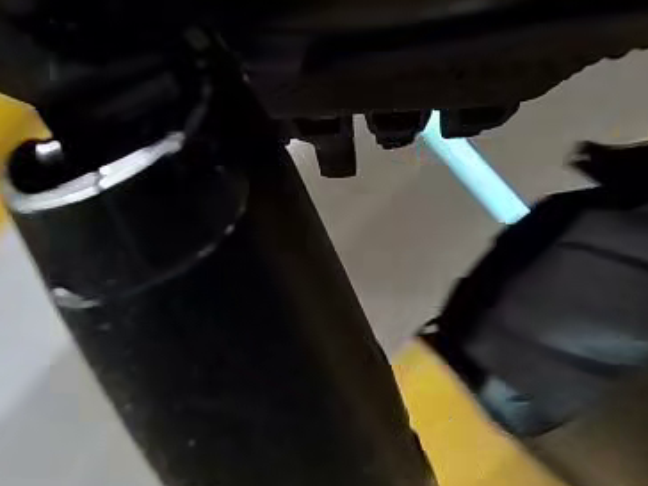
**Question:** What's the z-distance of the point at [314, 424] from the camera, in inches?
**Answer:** 2.6 in.

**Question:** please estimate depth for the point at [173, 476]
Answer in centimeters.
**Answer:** 6.5 cm.

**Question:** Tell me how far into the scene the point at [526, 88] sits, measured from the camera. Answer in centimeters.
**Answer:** 6.5 cm.

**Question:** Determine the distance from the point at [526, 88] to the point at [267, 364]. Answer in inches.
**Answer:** 1.8 in.

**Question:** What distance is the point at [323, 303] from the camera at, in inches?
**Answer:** 2.6 in.

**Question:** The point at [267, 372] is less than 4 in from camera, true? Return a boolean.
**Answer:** True

